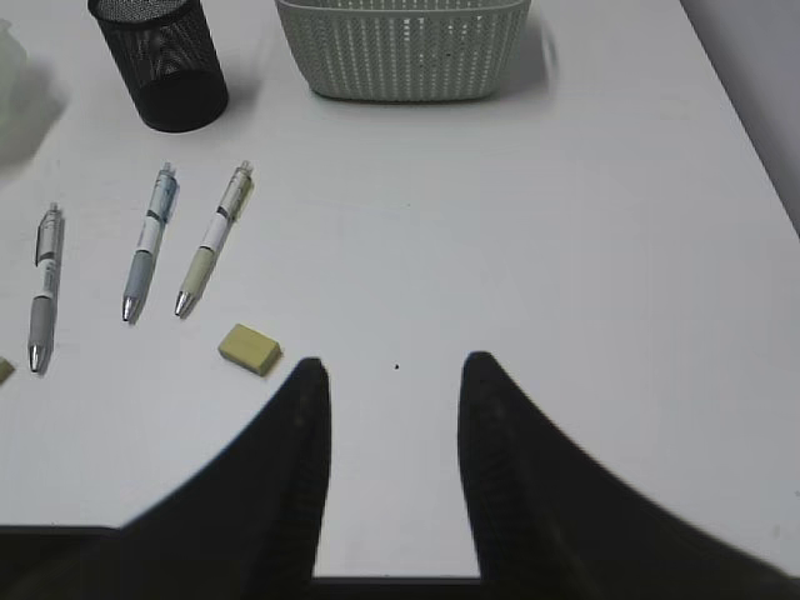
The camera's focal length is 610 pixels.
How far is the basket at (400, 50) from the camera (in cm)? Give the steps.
Actual size ≈ 18.0 cm
Edges: (291, 51), (513, 51)
Size in pixels = 513 - 291 = 222 px
Depth = focal length * actual size / size in pixels = 610 * 18.0 / 222 = 49.5 cm
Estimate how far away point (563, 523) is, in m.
0.068
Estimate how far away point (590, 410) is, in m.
0.354
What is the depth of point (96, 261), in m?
0.434
